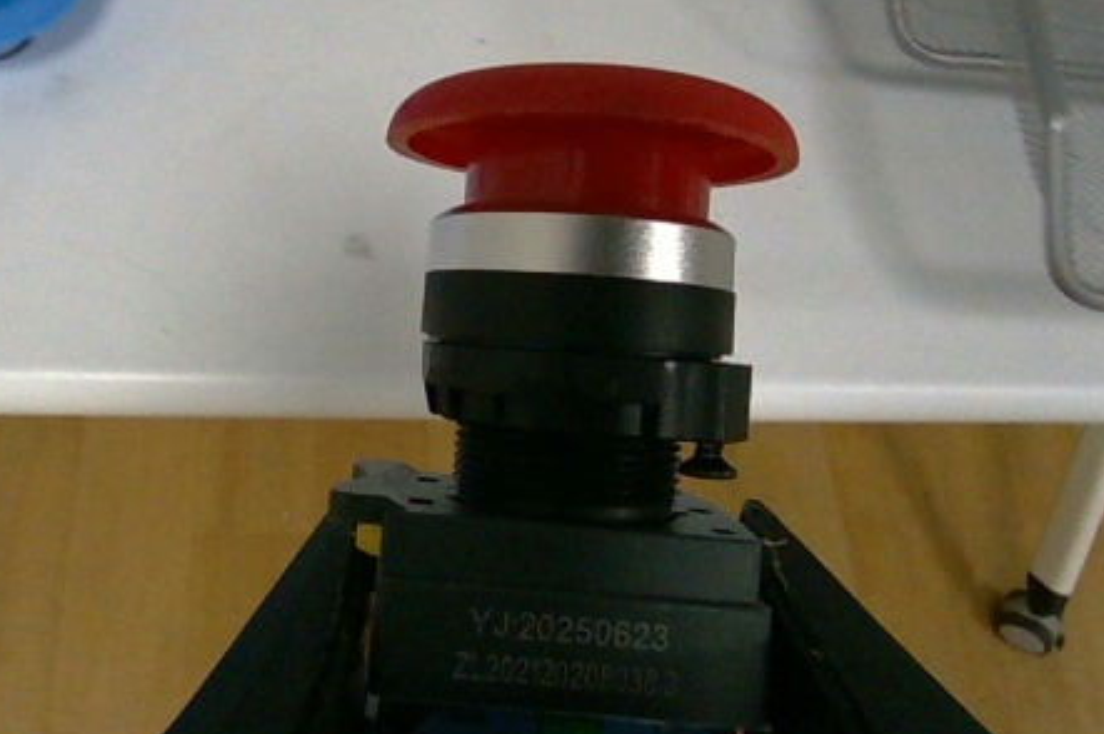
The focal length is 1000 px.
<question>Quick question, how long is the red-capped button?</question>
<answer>My estimate is 35 millimetres.</answer>
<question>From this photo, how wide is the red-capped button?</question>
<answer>The red-capped button: about 12 millimetres.</answer>
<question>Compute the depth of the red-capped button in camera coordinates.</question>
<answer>It's roughly 81 millimetres from the lens.</answer>
